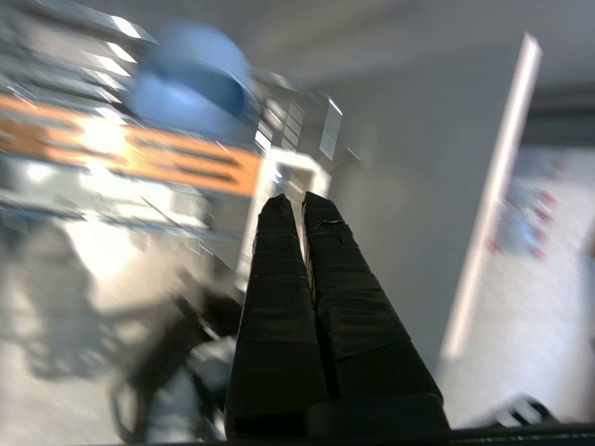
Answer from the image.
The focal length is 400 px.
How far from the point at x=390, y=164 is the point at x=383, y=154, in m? 0.018m
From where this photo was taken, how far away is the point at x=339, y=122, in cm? 53.9cm
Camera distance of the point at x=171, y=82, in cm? 39.7cm
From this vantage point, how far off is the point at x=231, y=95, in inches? 15.8in
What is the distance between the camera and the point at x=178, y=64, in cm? 38.0cm
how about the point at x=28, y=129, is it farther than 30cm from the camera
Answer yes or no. yes
